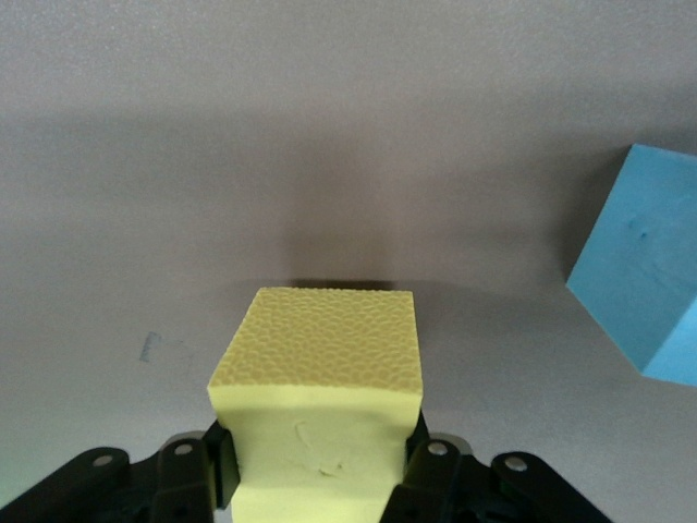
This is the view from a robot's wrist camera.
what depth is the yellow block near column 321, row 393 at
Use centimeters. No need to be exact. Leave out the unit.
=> 12
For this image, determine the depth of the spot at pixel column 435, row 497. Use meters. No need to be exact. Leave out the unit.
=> 0.09
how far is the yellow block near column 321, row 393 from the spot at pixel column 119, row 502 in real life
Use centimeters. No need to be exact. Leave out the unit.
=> 6
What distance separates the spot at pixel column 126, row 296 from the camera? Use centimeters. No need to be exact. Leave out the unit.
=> 19
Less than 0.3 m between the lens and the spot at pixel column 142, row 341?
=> Yes.
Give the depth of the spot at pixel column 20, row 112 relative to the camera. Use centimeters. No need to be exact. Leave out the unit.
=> 16
